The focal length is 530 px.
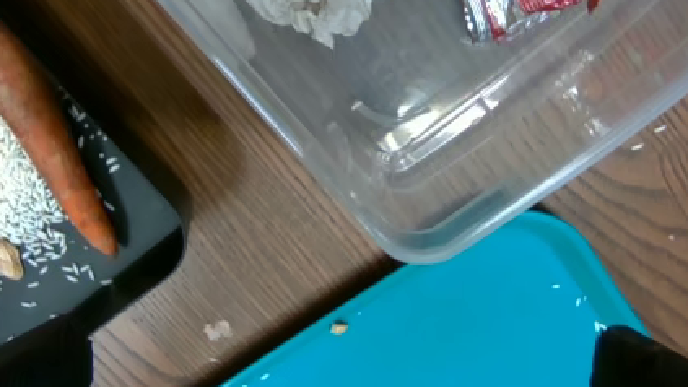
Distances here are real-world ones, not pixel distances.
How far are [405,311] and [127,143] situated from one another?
17.6cm

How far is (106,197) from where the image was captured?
278 mm

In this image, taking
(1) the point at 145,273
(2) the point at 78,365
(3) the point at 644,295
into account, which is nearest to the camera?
(2) the point at 78,365

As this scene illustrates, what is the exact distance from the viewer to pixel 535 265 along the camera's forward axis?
0.296m

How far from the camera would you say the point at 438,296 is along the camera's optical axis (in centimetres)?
30.1

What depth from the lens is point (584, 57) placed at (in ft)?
0.859

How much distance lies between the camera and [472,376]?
31.8cm

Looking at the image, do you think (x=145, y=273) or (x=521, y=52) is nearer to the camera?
(x=521, y=52)

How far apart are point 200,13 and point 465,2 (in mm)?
122

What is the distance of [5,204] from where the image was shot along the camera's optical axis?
0.275 meters

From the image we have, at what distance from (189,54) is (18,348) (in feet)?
0.670

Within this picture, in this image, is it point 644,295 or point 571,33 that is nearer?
point 571,33

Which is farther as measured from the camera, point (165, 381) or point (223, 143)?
point (165, 381)

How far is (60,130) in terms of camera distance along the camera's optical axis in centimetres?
24.9

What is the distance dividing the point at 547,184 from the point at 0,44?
0.765 feet

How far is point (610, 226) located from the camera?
0.967ft

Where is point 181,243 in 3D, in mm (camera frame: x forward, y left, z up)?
(275, 84, -25)

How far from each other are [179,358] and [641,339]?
0.913 feet

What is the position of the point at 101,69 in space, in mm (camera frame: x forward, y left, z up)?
(260, 121, 62)

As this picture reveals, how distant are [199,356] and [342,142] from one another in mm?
154

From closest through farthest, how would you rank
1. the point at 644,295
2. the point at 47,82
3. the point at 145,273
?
the point at 47,82 < the point at 145,273 < the point at 644,295

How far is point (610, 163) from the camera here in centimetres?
28.3

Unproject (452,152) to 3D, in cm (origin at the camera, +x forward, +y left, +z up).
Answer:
(27.4, -5.7, 2.2)
